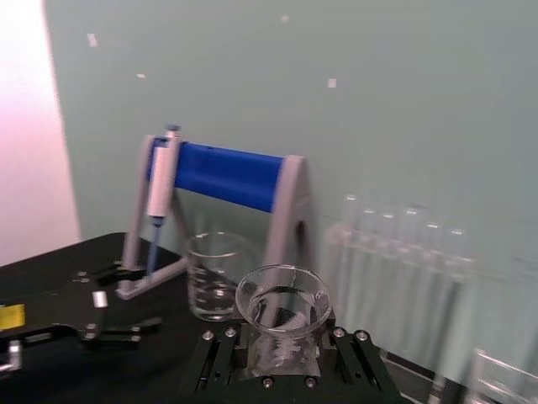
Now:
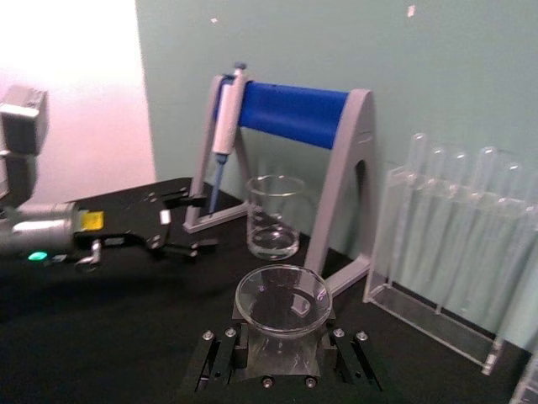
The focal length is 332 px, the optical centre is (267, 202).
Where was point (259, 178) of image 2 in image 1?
[197, 236]
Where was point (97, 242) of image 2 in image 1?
[16, 344]
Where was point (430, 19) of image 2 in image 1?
[350, 92]
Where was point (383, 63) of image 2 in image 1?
[312, 127]
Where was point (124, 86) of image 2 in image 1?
[41, 137]
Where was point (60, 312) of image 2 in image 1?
out of view
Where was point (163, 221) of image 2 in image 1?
[97, 304]
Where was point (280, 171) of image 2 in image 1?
[218, 224]
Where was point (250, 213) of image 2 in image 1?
[191, 274]
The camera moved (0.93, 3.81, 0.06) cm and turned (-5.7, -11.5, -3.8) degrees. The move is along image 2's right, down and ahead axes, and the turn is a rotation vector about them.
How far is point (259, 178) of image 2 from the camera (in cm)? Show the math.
Match in image 1: (197, 236)
Lens distortion: small
Corrected for the turn = (197, 236) rotated by (5.7, 11.5, 3.8) degrees = (264, 200)
Shift in y = 200 - 178 = 22 px
Pixels from centre = 200 - 202 = -2 px
Depth = (focal length * move down - pixels from centre * move ahead) / shift = (332 * 3.81 - (-2) * 0.06) / 22 = (1264.92 - (-0.12)) / 22 = 1265.04 / 22 = 57.5 cm
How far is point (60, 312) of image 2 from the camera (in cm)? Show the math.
Match in image 1: out of view, so can't triangulate
Depth by eye: about 40.6 cm
